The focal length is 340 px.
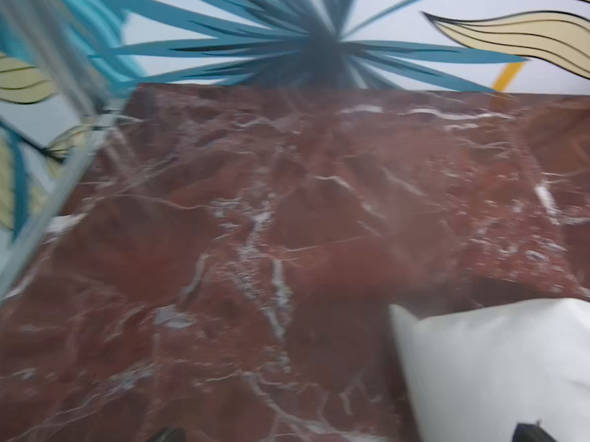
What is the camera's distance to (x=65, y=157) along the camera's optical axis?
1.523 ft

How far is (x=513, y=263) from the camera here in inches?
10.45

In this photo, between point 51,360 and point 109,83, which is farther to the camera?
point 109,83

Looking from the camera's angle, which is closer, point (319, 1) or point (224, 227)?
point (224, 227)

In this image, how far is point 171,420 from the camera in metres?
0.24

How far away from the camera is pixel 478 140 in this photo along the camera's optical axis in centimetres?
35.6

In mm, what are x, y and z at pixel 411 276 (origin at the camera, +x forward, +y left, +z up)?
(272, -98, -44)

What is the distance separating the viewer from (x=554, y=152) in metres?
0.33

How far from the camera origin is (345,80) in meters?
0.43

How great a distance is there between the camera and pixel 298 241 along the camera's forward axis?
1.011 ft

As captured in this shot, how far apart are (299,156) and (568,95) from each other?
0.34 m

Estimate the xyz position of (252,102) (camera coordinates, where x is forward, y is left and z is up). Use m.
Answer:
(0.436, 0.047, 0.132)

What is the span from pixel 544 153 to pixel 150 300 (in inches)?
15.92

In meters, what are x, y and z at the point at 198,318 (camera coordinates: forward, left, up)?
(0.277, 0.073, -0.072)

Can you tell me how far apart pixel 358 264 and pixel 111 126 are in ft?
1.08

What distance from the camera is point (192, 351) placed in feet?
0.86

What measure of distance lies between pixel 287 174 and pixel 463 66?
0.812ft

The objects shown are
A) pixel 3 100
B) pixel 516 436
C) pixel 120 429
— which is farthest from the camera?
pixel 3 100

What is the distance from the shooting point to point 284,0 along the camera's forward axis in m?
0.38

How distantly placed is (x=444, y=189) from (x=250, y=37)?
0.884ft

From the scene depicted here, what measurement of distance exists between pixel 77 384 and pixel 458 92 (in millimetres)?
462

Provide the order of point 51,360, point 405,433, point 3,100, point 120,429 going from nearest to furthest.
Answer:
1. point 405,433
2. point 120,429
3. point 51,360
4. point 3,100

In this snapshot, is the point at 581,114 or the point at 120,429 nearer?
the point at 120,429
